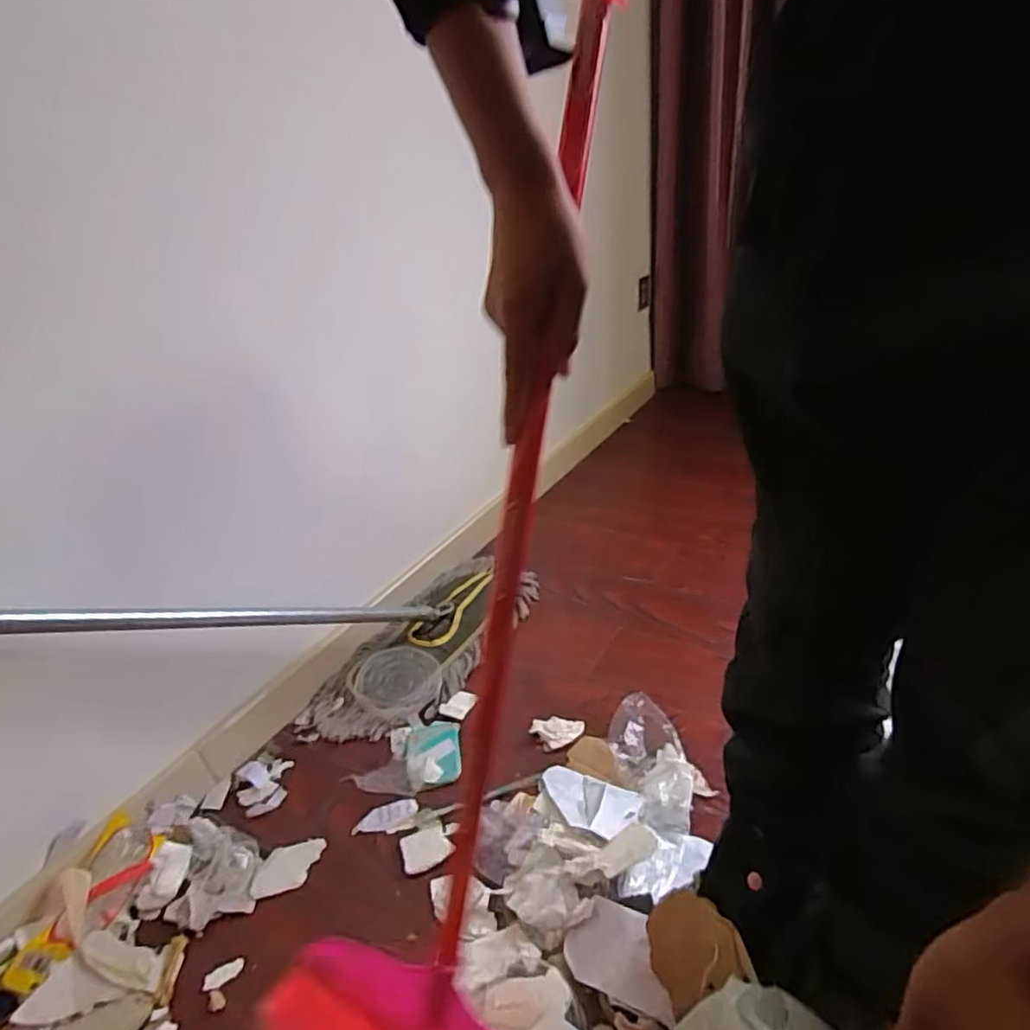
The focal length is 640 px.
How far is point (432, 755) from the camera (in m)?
0.93
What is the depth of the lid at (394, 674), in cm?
104.2
